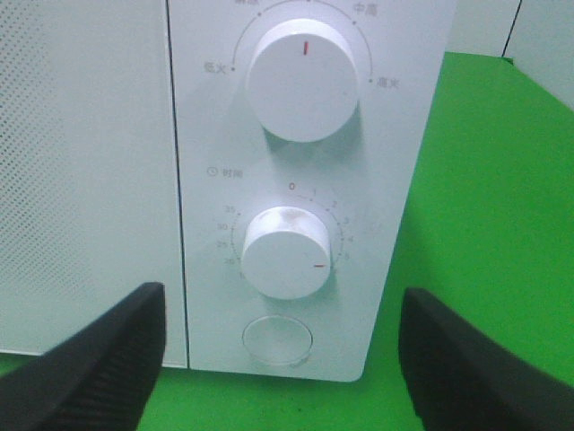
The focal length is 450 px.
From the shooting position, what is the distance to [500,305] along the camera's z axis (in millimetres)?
315

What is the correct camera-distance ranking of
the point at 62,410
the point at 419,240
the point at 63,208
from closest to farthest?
the point at 62,410, the point at 63,208, the point at 419,240

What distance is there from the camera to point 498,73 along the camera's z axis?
0.80 metres

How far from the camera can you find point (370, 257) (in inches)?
7.71

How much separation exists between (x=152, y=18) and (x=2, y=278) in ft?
0.46

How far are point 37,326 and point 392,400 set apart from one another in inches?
7.37

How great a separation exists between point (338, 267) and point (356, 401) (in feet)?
0.31

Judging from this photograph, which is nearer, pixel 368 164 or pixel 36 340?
pixel 368 164

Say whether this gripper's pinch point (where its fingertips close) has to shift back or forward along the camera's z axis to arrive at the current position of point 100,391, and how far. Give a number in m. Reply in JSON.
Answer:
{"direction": "back", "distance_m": 0.044}

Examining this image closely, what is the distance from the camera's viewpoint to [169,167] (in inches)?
6.86

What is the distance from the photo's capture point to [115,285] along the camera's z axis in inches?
8.10

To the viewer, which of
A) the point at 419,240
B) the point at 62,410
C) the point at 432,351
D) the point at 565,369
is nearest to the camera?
the point at 62,410

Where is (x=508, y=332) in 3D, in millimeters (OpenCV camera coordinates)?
(145, 87, 296)

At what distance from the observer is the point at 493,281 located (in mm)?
336

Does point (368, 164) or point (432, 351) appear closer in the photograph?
point (432, 351)

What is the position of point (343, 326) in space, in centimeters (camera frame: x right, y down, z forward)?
(2.7, 6.2, 21.8)

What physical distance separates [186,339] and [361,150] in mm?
131

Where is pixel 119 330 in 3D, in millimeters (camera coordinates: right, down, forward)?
(-33, 26, 88)

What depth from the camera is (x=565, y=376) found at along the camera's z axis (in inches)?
10.65

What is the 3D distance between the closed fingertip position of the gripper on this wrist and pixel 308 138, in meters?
0.06

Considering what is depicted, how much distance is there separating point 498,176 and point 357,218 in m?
0.35

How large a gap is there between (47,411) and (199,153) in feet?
0.39

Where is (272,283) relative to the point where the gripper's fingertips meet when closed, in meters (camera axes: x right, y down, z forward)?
(-0.006, 0.003, 0.063)

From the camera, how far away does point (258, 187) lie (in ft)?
0.58

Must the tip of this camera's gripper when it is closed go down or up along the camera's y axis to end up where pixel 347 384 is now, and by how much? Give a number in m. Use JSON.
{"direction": "down", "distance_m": 0.073}

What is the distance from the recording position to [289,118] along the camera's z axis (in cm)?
14.7
